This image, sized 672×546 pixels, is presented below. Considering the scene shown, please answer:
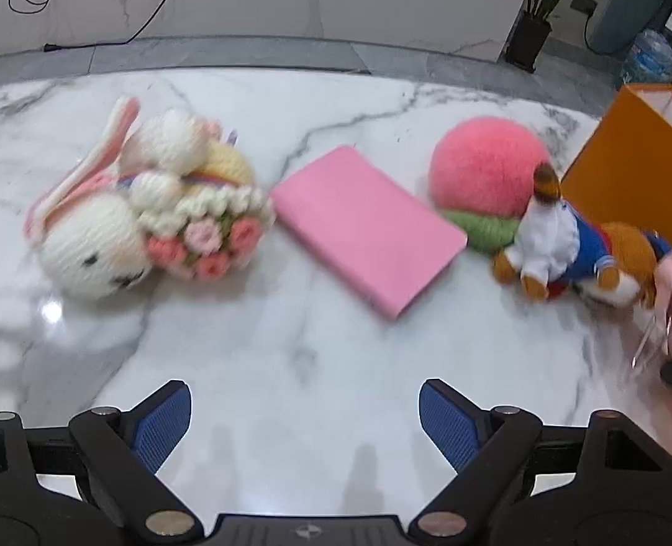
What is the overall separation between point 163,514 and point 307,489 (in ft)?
0.450

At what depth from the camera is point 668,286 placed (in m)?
0.216

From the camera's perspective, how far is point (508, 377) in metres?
0.244

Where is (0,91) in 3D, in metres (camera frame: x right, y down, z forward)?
(-0.286, -0.160, 0.301)

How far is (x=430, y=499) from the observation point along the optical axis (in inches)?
7.62

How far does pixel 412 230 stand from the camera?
260 mm

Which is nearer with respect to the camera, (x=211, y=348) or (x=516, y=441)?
(x=516, y=441)

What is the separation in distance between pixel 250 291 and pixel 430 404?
134mm

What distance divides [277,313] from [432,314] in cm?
8.8

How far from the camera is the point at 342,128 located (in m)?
0.350

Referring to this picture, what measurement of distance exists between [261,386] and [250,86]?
0.853ft

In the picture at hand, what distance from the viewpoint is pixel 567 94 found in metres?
1.641

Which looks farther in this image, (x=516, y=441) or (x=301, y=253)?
(x=301, y=253)

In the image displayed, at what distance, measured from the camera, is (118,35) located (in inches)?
43.90

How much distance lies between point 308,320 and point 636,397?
0.741 feet

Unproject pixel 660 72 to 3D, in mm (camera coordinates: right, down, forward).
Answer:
(1585, -964, 1678)

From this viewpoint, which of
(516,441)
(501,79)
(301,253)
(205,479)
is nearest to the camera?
(516,441)

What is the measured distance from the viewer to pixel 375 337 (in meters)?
0.240

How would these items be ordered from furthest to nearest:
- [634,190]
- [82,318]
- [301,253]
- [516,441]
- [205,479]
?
1. [634,190]
2. [301,253]
3. [82,318]
4. [205,479]
5. [516,441]

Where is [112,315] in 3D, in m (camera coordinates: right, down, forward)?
(-0.111, 0.021, 0.211)

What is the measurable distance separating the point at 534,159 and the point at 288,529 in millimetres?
275

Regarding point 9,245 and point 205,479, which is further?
point 9,245

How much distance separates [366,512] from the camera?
0.184 m
